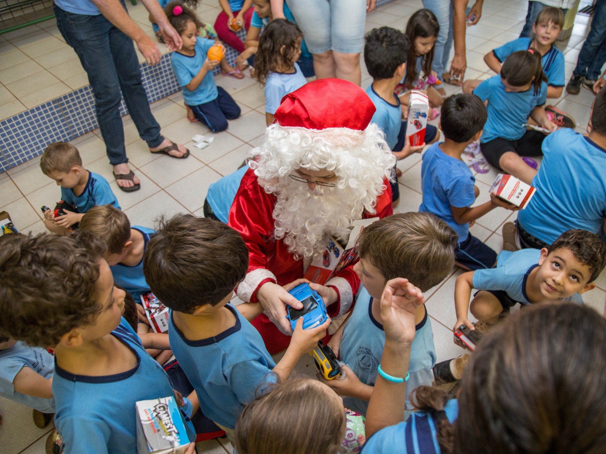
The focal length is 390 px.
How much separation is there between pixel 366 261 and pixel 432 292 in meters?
1.30

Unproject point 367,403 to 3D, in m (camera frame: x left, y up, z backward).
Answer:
(-0.27, -0.75, -1.63)

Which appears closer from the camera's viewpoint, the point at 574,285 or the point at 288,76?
the point at 574,285

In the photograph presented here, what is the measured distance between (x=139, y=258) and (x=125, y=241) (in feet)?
0.54

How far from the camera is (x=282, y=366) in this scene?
4.63 ft

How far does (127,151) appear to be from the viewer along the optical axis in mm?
3789

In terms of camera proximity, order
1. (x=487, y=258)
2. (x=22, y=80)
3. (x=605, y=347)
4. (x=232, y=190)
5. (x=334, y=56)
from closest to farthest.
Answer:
(x=605, y=347)
(x=232, y=190)
(x=487, y=258)
(x=334, y=56)
(x=22, y=80)

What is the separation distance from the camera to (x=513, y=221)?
298cm

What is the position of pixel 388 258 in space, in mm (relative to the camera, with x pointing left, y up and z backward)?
(-294, -109, -1322)

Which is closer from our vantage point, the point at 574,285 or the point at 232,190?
the point at 574,285

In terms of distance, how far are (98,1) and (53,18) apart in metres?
3.69

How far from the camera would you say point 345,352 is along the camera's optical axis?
161cm

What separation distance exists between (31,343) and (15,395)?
3.27ft

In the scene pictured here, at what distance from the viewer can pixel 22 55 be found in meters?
4.54

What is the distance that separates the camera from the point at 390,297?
112 centimetres

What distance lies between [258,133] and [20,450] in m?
3.05

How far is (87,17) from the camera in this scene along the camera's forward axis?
2.60m

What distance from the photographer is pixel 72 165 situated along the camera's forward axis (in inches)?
98.5

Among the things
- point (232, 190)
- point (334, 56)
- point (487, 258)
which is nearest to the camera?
point (232, 190)

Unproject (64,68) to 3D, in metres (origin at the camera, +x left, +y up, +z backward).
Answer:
(2.58, 1.71, -4.20)

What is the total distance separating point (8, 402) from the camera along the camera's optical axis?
211 cm

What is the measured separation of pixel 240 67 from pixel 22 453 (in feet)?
13.4

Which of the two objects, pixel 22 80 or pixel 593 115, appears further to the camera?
pixel 22 80
